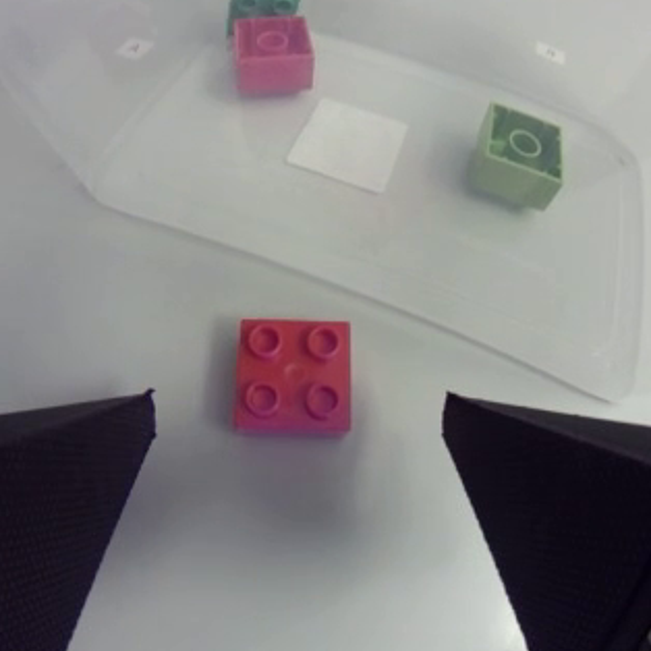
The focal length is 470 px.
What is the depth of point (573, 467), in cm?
6.3
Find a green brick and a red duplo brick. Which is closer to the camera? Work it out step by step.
Green brick: pixel (519, 150), depth ≈ 16.1 cm
Red duplo brick: pixel (293, 353), depth ≈ 13.1 cm
Comparison: 13.1 < 16.1
Closer: red duplo brick
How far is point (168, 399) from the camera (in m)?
0.144
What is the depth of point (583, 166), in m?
0.189
